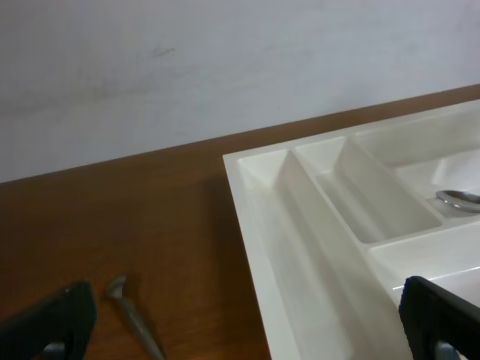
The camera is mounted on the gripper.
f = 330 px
Wedging a spacer between the utensil near 136,323 and the spoon near 470,203, should it be placed just right or left of the spoon near 470,203 in the image? left
If you subtract the horizontal image position of the spoon near 470,203 from that of the utensil near 136,323, measured from the left edge, is the result positive? no
